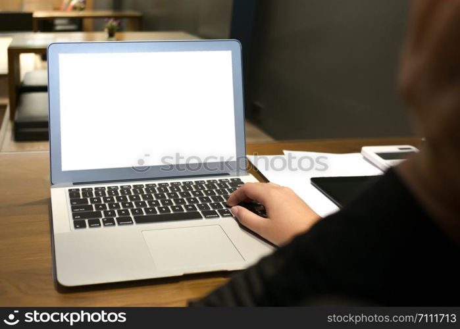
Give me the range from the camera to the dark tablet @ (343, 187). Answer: About 137.1 centimeters from the camera.
